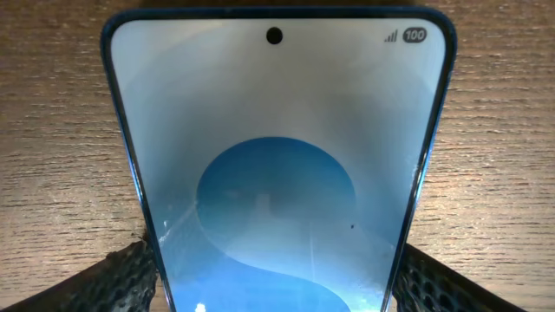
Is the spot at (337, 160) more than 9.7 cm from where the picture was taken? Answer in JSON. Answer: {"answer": false}
